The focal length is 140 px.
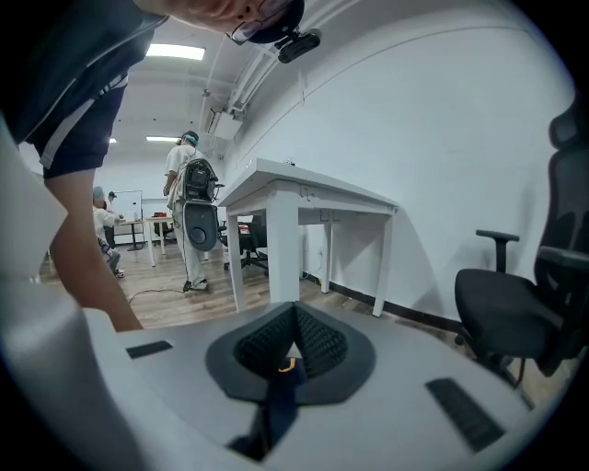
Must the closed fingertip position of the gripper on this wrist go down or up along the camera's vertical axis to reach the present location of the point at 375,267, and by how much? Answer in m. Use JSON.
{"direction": "down", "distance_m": 0.173}

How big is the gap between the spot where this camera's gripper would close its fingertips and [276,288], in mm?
193

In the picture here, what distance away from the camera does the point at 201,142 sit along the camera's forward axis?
3.11m

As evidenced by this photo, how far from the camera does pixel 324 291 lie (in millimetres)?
1182

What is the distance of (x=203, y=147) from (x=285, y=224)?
5.02 m

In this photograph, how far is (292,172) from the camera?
239 mm

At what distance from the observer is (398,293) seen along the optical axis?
2.558 ft

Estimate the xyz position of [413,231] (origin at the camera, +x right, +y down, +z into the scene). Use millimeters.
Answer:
(719, -26, 696)

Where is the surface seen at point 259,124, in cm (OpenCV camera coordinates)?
(-66.1, -202.4, 209.1)

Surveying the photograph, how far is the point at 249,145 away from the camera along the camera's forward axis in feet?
8.03

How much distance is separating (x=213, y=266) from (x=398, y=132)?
241.4 centimetres

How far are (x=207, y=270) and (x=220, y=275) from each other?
28.1 centimetres

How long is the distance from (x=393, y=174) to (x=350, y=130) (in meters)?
0.52

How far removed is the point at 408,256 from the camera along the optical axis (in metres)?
0.73

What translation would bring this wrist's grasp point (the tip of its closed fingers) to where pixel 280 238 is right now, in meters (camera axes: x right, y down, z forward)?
(-0.023, -0.047, 0.161)

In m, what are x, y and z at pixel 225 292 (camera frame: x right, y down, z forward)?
(-0.619, 0.511, 1.112)

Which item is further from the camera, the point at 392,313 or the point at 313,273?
the point at 313,273

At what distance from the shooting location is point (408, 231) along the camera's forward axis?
0.72 meters

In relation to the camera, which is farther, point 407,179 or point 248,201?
point 407,179

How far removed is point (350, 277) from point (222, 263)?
1754 millimetres

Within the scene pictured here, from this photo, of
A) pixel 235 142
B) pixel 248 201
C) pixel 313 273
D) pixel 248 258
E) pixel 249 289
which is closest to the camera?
pixel 248 201

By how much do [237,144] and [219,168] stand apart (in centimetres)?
180.8

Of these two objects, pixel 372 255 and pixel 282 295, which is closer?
pixel 282 295

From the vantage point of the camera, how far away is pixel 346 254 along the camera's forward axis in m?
1.09

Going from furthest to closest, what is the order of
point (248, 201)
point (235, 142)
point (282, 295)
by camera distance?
point (235, 142) → point (248, 201) → point (282, 295)

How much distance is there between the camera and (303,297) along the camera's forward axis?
3.738ft

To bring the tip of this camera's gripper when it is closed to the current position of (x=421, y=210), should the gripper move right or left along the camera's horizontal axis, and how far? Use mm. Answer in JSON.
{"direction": "right", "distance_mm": 751}
